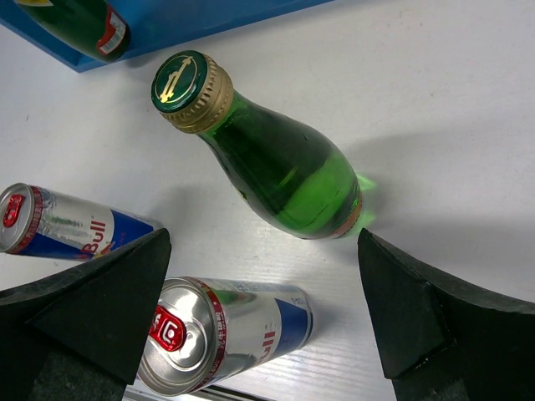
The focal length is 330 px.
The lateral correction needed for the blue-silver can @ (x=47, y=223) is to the left.
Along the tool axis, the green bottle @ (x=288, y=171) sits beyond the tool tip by 0.03m.
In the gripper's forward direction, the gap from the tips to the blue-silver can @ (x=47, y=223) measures 0.05m.
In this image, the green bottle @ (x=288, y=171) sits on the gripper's right.
